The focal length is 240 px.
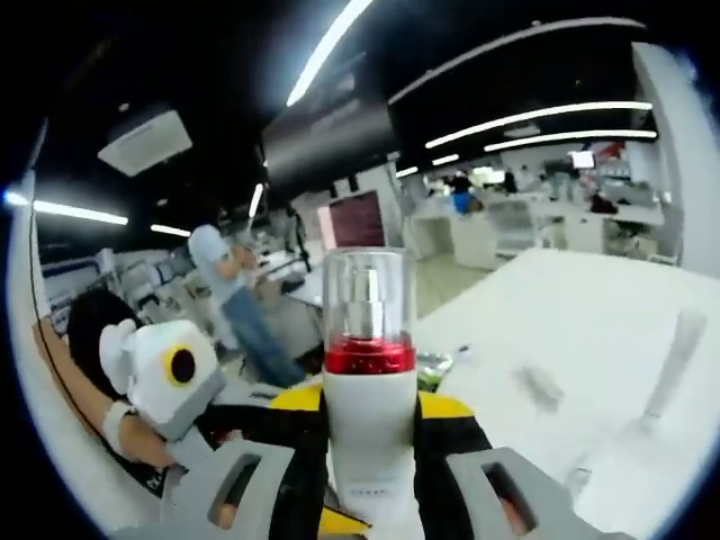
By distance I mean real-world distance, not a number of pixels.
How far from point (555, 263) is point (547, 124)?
4176 millimetres

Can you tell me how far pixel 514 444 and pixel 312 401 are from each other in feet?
1.03

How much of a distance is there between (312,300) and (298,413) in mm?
581

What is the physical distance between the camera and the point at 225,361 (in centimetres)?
143.9

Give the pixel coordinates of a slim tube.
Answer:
(664,377)

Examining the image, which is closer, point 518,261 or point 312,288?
point 312,288

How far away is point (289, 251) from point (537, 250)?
55.69 inches

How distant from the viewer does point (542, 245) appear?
5.216ft

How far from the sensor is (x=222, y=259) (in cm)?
102.8

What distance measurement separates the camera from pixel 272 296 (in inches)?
63.85

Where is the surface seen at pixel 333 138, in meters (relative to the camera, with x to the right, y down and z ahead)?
(-0.114, -0.404, 0.584)

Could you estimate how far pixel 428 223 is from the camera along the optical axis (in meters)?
3.50

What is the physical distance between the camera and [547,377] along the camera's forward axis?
0.29 m

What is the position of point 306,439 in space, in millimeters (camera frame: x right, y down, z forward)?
(-22, 52, 64)

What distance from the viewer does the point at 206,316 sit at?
59.49 inches

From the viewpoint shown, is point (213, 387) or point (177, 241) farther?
point (177, 241)

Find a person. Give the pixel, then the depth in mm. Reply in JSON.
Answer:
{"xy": [231, 298], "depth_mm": 1110}

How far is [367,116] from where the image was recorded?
494 millimetres

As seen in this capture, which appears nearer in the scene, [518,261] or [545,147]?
[518,261]
